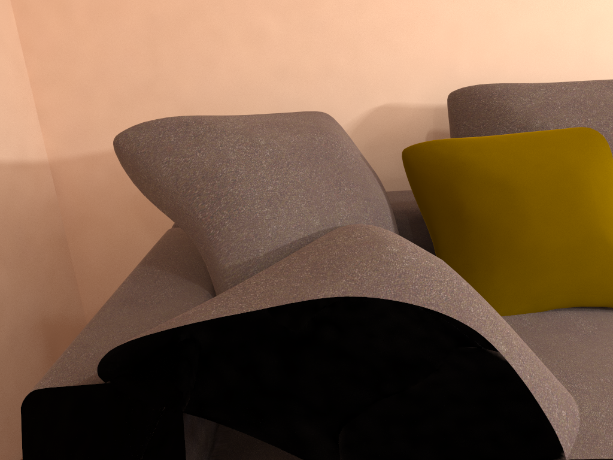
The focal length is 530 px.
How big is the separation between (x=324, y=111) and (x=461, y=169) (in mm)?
736

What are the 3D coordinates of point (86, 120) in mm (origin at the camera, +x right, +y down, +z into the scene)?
(-829, -414, 2001)

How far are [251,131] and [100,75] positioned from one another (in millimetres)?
971

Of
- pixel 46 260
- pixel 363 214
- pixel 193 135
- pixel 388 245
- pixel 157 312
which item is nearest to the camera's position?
pixel 388 245

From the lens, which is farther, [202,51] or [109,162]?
[109,162]

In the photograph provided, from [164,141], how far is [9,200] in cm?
93

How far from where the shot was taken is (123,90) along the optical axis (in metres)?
1.96

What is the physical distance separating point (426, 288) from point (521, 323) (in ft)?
1.71

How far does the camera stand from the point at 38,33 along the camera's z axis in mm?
1901

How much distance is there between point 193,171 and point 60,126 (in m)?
1.12

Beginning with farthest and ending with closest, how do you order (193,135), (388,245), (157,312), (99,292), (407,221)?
(99,292) > (407,221) > (193,135) > (157,312) > (388,245)

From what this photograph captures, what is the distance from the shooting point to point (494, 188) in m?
1.33

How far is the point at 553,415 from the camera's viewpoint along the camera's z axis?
882 millimetres

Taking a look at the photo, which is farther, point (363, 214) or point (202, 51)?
point (202, 51)

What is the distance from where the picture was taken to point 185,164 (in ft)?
3.84

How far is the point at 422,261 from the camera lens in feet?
3.20

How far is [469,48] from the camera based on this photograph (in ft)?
6.10

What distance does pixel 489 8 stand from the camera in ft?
5.95

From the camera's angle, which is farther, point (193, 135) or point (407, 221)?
point (407, 221)

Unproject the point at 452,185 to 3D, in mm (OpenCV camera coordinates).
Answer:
(377, -115, 1366)

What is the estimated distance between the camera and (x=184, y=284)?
3.97ft

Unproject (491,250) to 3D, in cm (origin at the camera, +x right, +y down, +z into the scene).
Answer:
(46, 5, 133)

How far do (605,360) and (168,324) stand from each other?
91 cm
